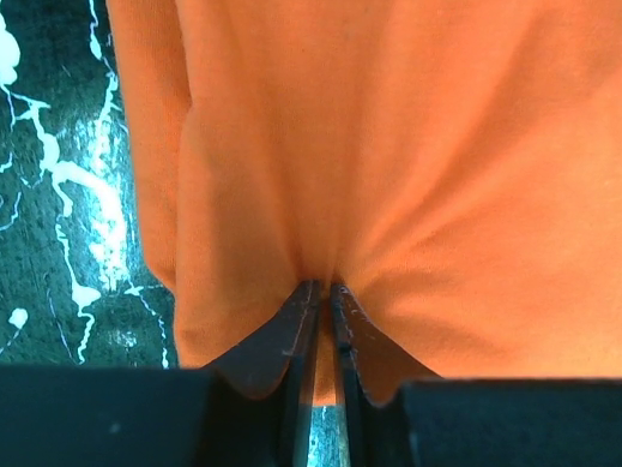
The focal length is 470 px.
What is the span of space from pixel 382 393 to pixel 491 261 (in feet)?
0.306

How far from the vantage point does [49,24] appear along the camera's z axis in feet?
0.400

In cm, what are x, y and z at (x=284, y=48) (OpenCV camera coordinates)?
(-0.7, -4.8, 12.1)

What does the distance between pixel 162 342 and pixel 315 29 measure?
108mm

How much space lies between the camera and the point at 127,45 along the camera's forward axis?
0.119 m

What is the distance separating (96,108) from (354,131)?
0.234 feet

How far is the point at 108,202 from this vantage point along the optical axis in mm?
139

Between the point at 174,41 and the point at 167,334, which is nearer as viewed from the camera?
the point at 174,41

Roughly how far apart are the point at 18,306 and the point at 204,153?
7.8 centimetres

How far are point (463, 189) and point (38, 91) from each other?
0.121 metres

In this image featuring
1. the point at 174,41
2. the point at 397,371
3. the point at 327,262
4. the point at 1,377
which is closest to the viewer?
the point at 1,377

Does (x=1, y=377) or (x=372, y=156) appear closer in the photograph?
(x=1, y=377)

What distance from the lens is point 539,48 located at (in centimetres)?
12.7

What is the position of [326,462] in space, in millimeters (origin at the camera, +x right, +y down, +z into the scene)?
(6, 90, 182)

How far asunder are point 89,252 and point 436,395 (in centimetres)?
13.1

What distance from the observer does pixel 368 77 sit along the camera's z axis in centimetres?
12.6

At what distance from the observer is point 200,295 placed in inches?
5.32

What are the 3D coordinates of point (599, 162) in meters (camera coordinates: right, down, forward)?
(0.089, -0.022, 0.139)

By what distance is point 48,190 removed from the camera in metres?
0.135

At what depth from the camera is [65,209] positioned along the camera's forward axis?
0.451ft

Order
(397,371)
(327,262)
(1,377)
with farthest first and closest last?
(327,262) → (397,371) → (1,377)

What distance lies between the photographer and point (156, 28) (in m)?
0.118

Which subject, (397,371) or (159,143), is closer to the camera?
(397,371)
